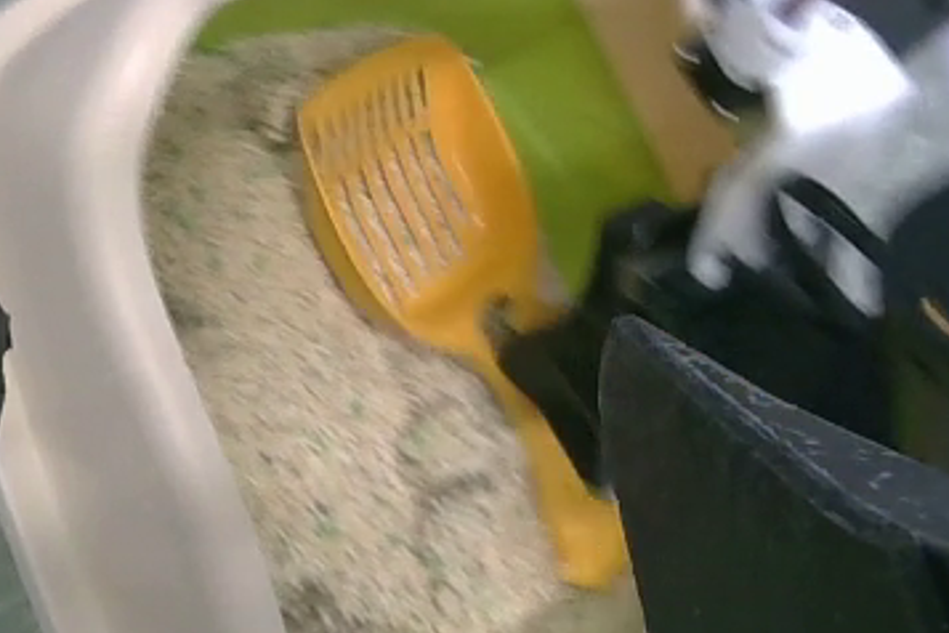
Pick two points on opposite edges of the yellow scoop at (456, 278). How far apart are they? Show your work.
Actual size ≈ 23.4 cm
Edges: (351, 68), (609, 584)
Size in pixels = sqrt((609 - 351)^2 + (584 - 68)^2) = 577 px
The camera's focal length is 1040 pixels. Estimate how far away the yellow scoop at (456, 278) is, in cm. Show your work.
Distance = focal length * actual size / size in pixels = 1040 * 23.4 / 577 = 42.2 cm
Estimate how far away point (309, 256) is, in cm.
40.4
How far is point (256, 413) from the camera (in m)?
0.374
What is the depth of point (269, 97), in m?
0.405
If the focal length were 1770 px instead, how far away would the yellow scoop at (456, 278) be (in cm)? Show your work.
Distance = focal length * actual size / size in pixels = 1770 * 23.4 / 577 = 71.8 cm
